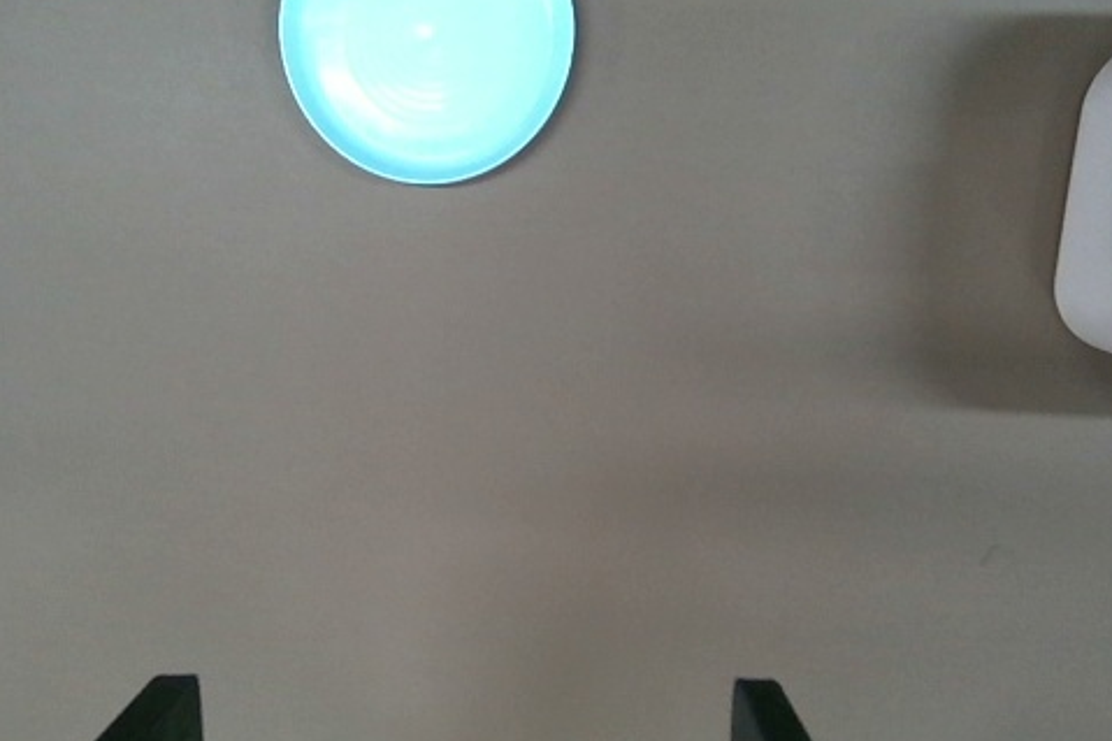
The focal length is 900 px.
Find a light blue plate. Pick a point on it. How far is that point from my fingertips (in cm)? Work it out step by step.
Where the fingertips would meet: pixel (466, 729), depth ≈ 16.4 cm
Light blue plate: pixel (425, 12), depth ≈ 57.0 cm
Forward = object depth - fingertip depth = 57.0 - 16.4 = 40.6 cm
Right of the fingertips ≈ -5.1 cm
Down from the fingertips ≈ -30.1 cm
Distance = √(forward² + right² + down²) = √(40.6² + (-5.1)² + (-30.1)²) = 50.8 cm
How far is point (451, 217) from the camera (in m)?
0.604
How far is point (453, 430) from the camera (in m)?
0.636
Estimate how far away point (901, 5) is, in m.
0.565
